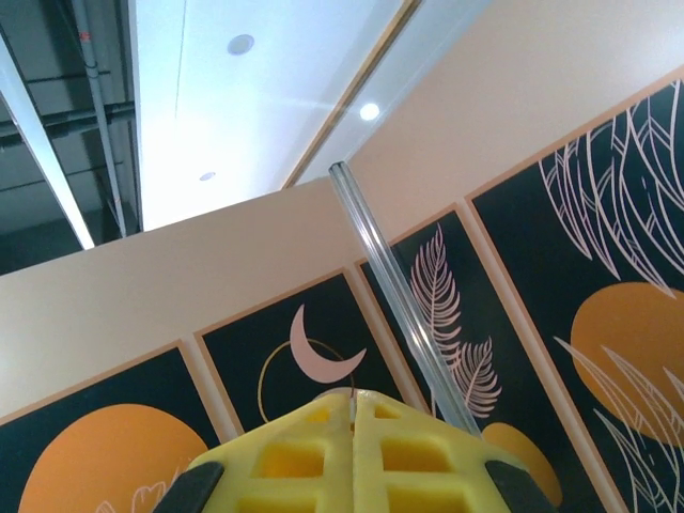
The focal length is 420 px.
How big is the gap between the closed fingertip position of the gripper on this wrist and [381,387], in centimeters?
79.6

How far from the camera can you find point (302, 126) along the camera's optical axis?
3.162m

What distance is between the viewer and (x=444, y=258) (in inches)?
30.71

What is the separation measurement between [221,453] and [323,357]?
0.771 metres

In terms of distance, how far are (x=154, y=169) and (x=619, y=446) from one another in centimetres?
290.4

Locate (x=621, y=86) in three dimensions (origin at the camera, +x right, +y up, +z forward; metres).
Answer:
(0.303, 0.189, 0.452)

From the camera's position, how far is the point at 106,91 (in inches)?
99.63

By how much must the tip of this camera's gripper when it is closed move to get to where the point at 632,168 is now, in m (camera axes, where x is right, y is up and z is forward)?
(0.326, 0.139, 0.379)

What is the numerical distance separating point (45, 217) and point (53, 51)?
1982 mm

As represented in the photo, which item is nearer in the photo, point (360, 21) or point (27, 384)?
point (27, 384)

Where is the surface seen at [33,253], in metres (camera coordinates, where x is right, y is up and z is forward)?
(-2.905, 0.067, 3.940)

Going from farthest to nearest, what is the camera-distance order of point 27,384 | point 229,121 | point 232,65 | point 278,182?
1. point 278,182
2. point 229,121
3. point 232,65
4. point 27,384

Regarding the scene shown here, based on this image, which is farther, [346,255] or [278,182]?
[278,182]

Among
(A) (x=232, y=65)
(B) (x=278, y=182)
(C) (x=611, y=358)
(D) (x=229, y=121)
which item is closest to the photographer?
(C) (x=611, y=358)

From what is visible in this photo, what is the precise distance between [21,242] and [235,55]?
10.402 ft

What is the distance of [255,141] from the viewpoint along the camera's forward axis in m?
3.058

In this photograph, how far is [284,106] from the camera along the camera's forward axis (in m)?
2.777

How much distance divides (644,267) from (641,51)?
0.239m

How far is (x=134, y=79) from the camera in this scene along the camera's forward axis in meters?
1.999

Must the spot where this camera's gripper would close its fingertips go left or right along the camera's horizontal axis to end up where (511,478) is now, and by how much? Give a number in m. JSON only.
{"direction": "right", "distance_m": 0.022}

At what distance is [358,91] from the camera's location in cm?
289.9

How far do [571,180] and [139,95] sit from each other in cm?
216.1

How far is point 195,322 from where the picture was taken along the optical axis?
2.421ft

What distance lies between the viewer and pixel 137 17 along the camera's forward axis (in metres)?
1.684

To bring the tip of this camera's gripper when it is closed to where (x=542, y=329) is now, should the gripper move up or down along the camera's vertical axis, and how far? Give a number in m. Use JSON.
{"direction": "down", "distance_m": 0.073}

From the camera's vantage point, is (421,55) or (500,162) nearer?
(500,162)

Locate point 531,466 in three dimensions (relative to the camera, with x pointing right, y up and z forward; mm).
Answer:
(356, -385, 783)
